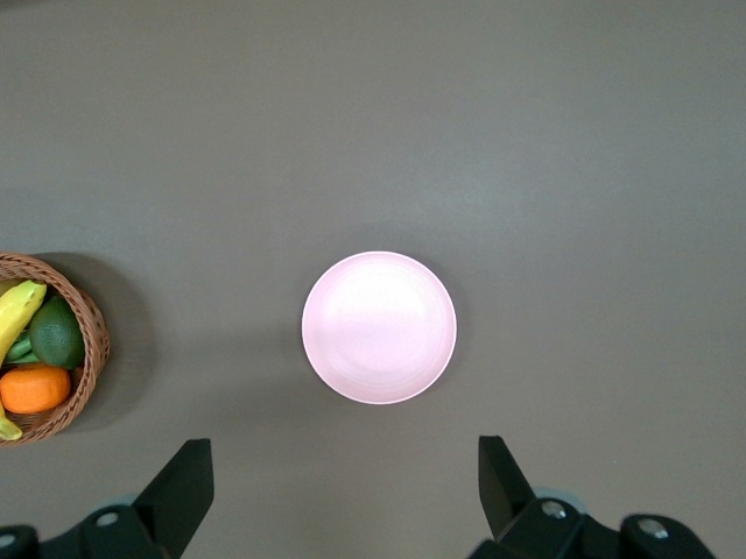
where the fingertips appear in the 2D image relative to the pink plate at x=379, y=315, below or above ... below
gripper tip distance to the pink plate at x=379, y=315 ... 42.9 centimeters
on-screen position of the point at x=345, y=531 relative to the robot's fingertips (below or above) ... below
